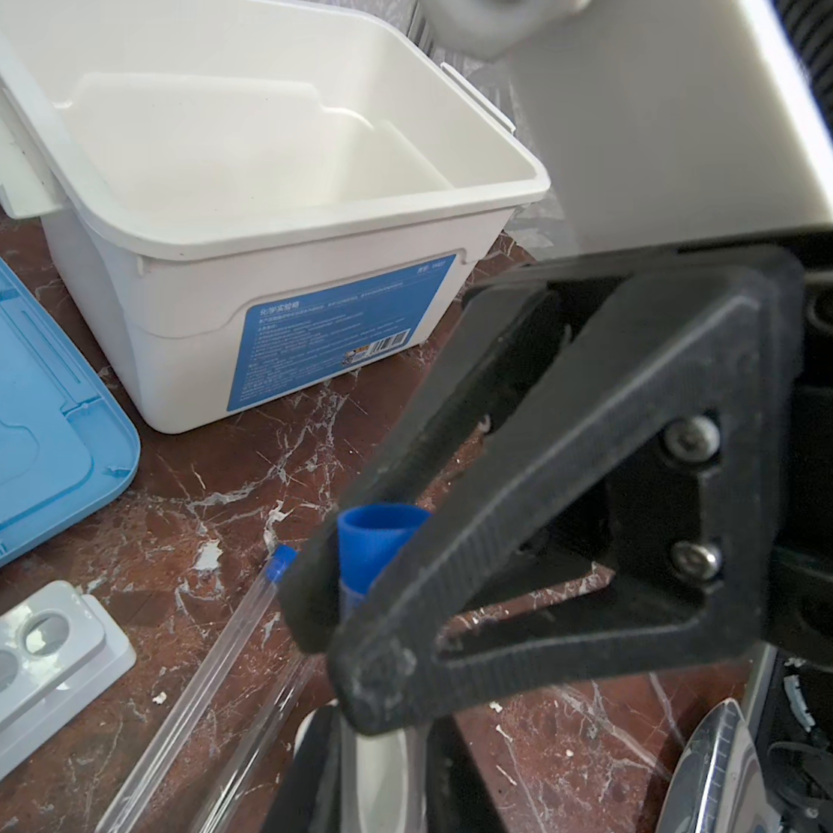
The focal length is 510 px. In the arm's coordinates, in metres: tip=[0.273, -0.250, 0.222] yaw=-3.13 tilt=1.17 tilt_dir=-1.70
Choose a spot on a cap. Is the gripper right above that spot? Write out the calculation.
Cap: pixel (374, 538)
Where the gripper would land: (381, 738)
Gap right in the picture ≈ -0.012 m
Gap up in the picture ≈ 0.019 m
Picture right, in the arm's axes = (cos(yaw), sin(yaw)) = (cos(-3.13), sin(-3.13)) = (-1.000, -0.012)
Picture up, in the arm's axes = (-sin(yaw), cos(yaw)) = (0.012, -1.000)
Move = gap right × picture right + gap up × picture up = -0.012 × (-1.000, -0.012) + 0.019 × (0.012, -1.000) = (0.012, -0.019) m
New position = tip + move = (0.273, -0.250) + (0.012, -0.019) = (0.285, -0.269) m
Length of the move = √(0.012² + (-0.019)²) = 0.022 m
Lined up (within 0.02 m)? 0.022 ≥ 0.02, so no
